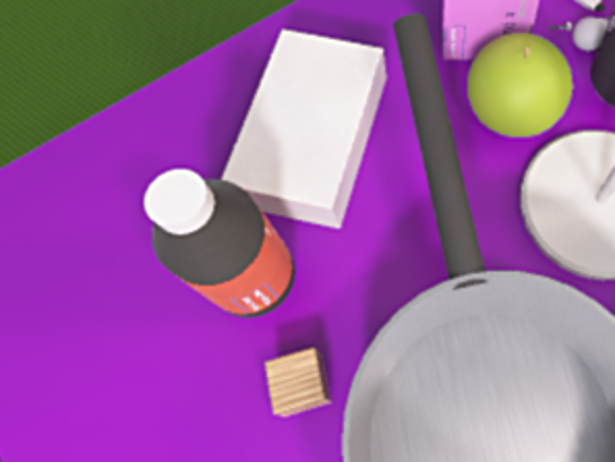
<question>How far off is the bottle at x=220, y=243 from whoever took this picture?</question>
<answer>~35.4 cm</answer>
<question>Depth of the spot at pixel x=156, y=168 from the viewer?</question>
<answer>~51.7 cm</answer>
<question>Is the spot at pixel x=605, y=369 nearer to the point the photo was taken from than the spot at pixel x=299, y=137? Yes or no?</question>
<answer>Yes</answer>
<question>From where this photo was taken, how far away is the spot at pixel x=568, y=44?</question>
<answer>~48.8 cm</answer>
